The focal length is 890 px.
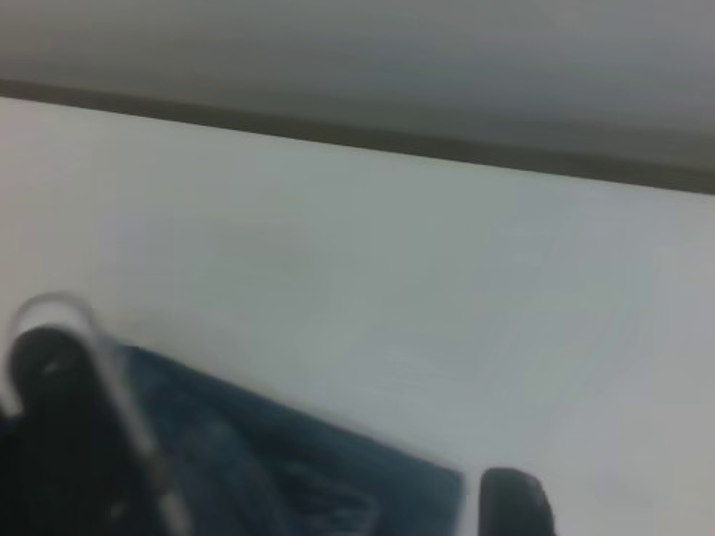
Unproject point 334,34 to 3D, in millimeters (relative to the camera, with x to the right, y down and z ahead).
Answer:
(-15, -152, 584)

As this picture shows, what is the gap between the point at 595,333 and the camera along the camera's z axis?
1.718ft

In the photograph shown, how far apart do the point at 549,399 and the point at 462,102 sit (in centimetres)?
21.6

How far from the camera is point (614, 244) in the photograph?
542 mm

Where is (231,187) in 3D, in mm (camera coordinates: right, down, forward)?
(-83, -53, 592)

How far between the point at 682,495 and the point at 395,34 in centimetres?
32.4

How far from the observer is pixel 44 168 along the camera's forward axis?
0.61 meters

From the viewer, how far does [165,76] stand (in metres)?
0.67

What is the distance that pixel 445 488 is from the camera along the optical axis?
1.634 ft

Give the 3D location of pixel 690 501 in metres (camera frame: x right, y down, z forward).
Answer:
(0.181, 0.127, 0.483)

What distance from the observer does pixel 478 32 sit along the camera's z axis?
1.815ft

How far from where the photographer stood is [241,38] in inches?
23.99

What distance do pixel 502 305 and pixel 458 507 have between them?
12.3 cm

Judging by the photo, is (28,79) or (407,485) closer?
(407,485)

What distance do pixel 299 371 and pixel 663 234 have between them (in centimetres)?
23.6

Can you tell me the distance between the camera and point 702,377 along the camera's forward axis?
506mm

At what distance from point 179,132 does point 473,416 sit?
0.28 meters

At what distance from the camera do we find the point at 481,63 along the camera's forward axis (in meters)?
0.57

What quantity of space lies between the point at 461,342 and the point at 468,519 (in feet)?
0.34

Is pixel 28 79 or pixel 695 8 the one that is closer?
pixel 695 8
